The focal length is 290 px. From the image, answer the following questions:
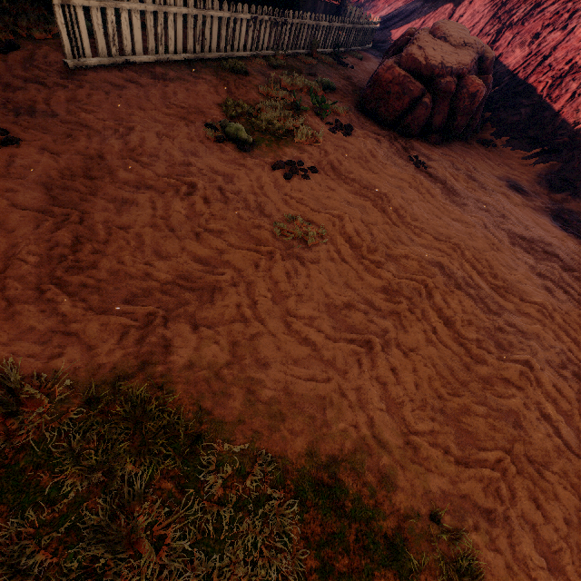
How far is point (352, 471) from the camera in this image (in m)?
2.04

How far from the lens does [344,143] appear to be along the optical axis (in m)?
5.82

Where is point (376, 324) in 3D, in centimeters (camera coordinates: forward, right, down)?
(298, 88, 35)

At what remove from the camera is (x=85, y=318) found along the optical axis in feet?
7.20

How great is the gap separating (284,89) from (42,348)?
23.5 feet

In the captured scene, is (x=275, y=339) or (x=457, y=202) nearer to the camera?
(x=275, y=339)

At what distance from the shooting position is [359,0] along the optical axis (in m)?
22.6

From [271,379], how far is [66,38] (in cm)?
592

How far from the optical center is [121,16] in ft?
15.8

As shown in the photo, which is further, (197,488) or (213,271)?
(213,271)

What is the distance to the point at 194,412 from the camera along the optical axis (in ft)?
6.56

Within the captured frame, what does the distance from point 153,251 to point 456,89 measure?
799cm

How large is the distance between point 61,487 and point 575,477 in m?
3.87

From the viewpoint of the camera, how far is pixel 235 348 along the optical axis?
7.86ft

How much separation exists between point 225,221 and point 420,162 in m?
4.99

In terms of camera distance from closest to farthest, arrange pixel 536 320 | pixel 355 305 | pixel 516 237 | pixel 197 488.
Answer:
1. pixel 197 488
2. pixel 355 305
3. pixel 536 320
4. pixel 516 237

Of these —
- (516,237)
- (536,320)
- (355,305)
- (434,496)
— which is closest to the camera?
(434,496)

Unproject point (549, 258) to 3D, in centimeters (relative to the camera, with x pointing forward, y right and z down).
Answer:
(514, 458, -57)

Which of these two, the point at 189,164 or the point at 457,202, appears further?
the point at 457,202

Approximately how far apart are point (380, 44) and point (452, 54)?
11.0m

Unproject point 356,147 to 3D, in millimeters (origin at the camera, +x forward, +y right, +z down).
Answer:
(5883, 1333, -2895)

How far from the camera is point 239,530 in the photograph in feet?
5.45

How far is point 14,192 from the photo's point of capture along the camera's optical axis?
110 inches
